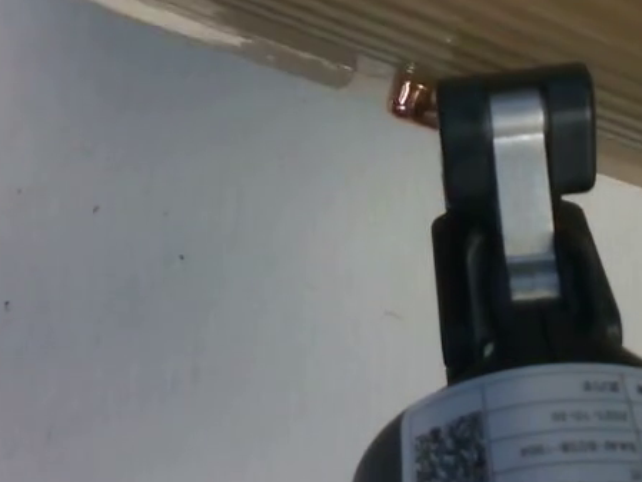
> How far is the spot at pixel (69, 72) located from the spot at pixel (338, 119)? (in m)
0.142 m
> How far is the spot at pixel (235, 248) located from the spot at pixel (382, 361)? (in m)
0.140 m
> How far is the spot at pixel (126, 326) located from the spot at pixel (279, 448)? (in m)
0.151 m
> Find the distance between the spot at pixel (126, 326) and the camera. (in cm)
53.3 cm
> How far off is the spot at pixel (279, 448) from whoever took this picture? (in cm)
61.2 cm
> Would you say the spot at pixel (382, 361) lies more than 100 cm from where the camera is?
No
